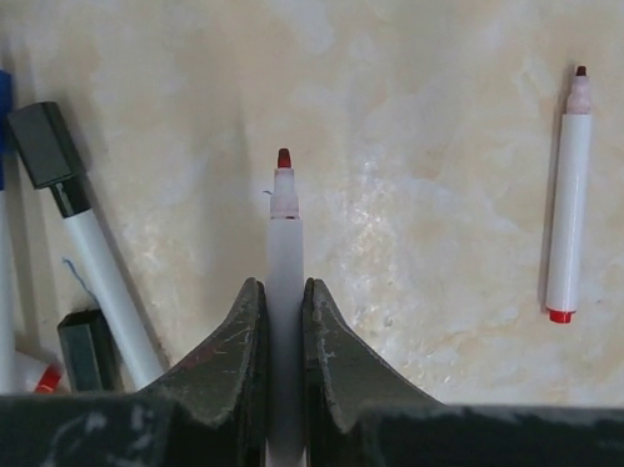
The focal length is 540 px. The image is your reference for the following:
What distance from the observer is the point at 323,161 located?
174mm

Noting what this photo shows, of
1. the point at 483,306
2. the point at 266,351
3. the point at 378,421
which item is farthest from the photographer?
the point at 483,306

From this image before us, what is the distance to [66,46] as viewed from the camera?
158 millimetres

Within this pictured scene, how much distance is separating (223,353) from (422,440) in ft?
0.208

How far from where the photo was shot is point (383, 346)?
0.620 feet

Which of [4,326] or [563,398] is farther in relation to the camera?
[563,398]

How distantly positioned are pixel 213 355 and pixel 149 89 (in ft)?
0.335

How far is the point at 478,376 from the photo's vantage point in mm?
196

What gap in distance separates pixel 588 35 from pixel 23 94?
181 mm

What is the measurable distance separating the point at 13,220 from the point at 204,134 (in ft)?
0.213

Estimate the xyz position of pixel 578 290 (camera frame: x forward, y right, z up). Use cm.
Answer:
(19.4, 9.5, -2.0)

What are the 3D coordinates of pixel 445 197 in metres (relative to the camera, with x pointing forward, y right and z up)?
(0.182, 0.045, 0.012)

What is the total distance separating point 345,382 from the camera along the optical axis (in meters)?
0.081

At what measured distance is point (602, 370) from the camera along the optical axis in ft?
0.663

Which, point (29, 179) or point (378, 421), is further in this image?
point (29, 179)

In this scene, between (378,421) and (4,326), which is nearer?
(378,421)

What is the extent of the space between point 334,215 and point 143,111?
69mm

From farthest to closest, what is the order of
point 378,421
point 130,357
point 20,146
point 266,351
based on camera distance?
point 130,357, point 20,146, point 266,351, point 378,421

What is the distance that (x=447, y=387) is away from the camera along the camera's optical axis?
0.195 m

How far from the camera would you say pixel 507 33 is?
174 mm

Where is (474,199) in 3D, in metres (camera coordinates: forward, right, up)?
(0.183, 0.055, 0.012)

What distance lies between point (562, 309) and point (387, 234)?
66 mm

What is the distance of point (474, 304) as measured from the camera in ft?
0.625
